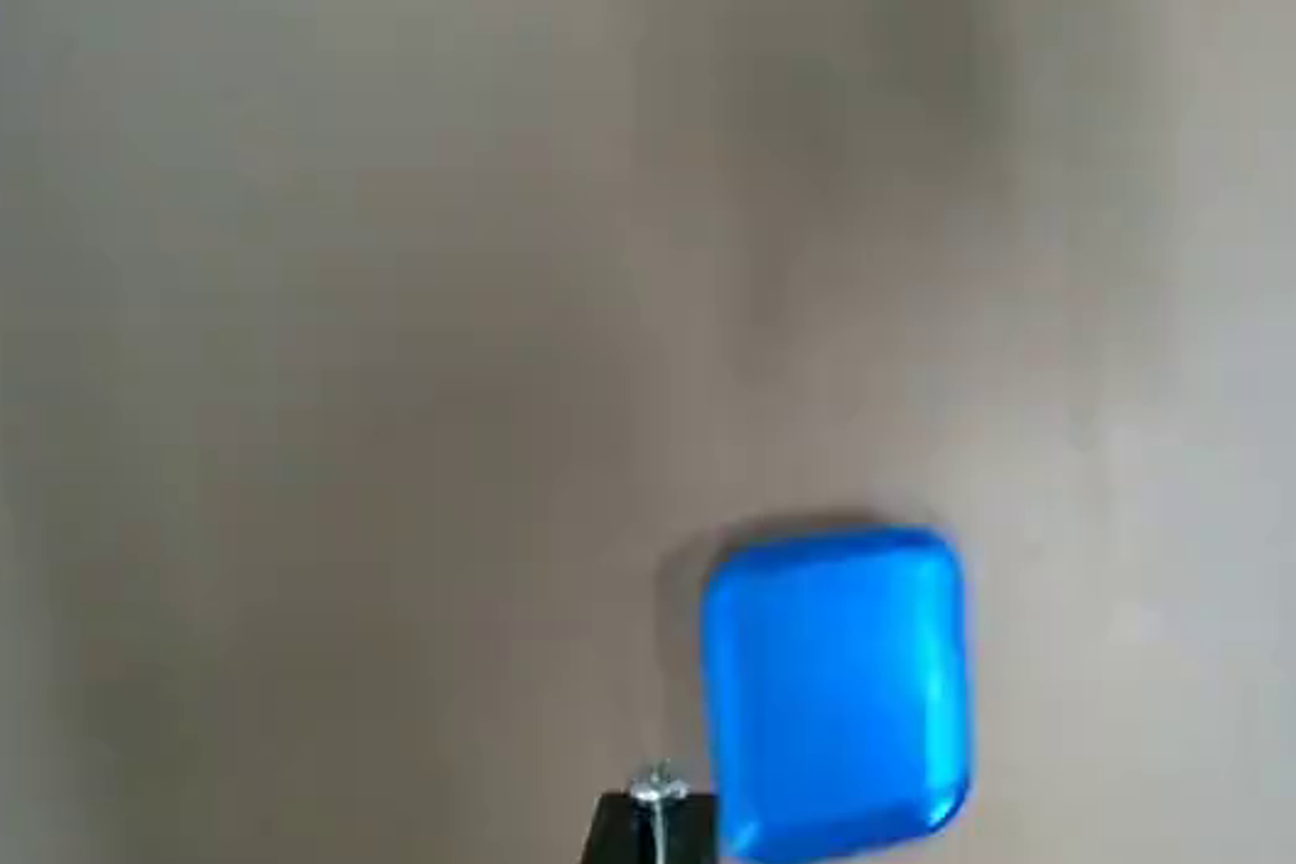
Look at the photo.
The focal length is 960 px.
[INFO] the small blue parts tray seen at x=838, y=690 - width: 0.09 m
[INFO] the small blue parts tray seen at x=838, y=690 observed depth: 0.29 m
